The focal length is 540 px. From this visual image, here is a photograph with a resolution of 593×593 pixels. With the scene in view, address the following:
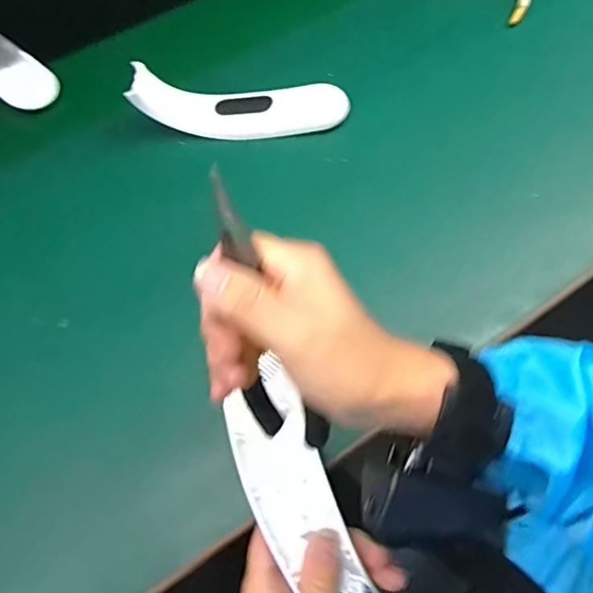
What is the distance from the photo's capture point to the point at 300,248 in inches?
10.76

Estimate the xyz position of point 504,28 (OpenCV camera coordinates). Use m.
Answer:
(0.229, -0.292, 0.542)

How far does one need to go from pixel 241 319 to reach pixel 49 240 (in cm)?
45.1

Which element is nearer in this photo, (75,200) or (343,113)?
(343,113)

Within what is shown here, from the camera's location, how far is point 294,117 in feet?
1.646

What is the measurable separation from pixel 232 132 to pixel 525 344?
1.111 ft

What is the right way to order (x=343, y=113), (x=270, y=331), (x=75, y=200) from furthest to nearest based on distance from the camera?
(x=75, y=200) → (x=343, y=113) → (x=270, y=331)

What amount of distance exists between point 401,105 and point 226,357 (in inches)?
14.32

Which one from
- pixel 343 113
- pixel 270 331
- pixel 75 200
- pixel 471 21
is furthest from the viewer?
pixel 75 200

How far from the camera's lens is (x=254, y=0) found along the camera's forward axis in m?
0.593

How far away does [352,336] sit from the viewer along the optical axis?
25.3 centimetres

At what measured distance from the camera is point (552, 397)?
268mm

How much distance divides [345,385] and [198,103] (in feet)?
1.150

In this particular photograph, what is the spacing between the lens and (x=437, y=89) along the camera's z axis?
53.5cm

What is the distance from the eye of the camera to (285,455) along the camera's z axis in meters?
0.377

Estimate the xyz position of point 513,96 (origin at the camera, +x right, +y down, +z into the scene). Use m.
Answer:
(0.224, -0.205, 0.520)

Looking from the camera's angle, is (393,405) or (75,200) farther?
(75,200)

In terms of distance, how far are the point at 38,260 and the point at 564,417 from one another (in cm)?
55.8

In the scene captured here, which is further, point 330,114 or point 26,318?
point 26,318

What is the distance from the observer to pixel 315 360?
0.817 feet

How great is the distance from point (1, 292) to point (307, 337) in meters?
0.501

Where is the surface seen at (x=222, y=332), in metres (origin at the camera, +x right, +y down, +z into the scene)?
(-0.036, 0.016, 0.280)

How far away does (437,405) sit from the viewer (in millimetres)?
267
